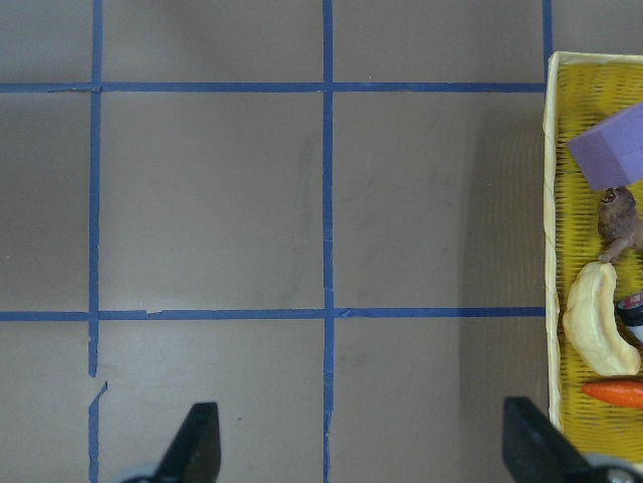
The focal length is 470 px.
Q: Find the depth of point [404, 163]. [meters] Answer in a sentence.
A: From the viewpoint of this photo, point [404, 163] is 0.492 m away.
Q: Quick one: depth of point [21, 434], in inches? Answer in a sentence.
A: In this image, the depth of point [21, 434] is roughly 18.8 in.
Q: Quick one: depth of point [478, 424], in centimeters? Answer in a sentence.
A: In this image, the depth of point [478, 424] is roughly 48.7 cm.
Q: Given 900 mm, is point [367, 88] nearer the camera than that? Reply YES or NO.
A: YES.
